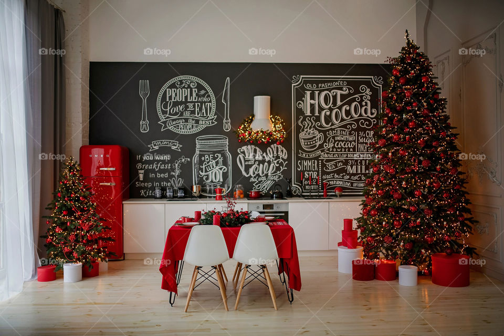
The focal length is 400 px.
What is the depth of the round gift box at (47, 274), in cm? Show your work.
Opposite edges: (37, 273), (56, 273)
Real size ≈ 22.6 cm
Apparent size = 56 - 37 = 19 px
Depth = focal length · real size / apparent size = 400 · 22.6 / 19 = 475.8 cm
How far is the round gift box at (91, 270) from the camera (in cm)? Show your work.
Opposite edges: (82, 269), (99, 269)
Real size ≈ 21.1 cm
Apparent size = 99 - 82 = 17 px
Depth = focal length · real size / apparent size = 400 · 21.1 / 17 = 496.5 cm
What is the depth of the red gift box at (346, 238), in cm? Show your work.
Opposite edges: (346, 230), (346, 246)
Real size ≈ 21.0 cm
Apparent size = 246 - 230 = 16 px
Depth = focal length · real size / apparent size = 400 · 21.0 / 16 = 525.0 cm
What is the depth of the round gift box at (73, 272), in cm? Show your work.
Opposite edges: (72, 262), (72, 282)
Real size ≈ 23.7 cm
Apparent size = 282 - 262 = 20 px
Depth = focal length · real size / apparent size = 400 · 23.7 / 20 = 474.0 cm
